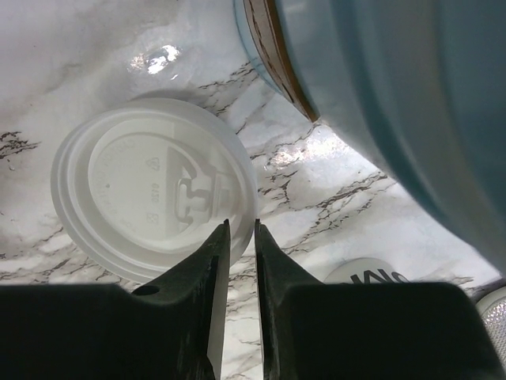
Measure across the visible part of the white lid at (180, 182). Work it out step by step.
Real size: about 9.7 cm
Opposite edges: (55, 207), (252, 168)
Size in pixels = sqrt((252 - 55)^2 + (207 - 168)^2) = 201 px
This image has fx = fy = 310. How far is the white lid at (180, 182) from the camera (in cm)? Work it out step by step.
Distance from the camera = focal length * real size / size in pixels = 310 * 9.7 / 201 = 15.0 cm
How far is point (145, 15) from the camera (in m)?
0.14
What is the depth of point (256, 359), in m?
0.25
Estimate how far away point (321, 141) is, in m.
0.18
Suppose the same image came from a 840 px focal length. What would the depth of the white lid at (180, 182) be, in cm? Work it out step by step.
Distance from the camera = focal length * real size / size in pixels = 840 * 9.7 / 201 = 40.5 cm
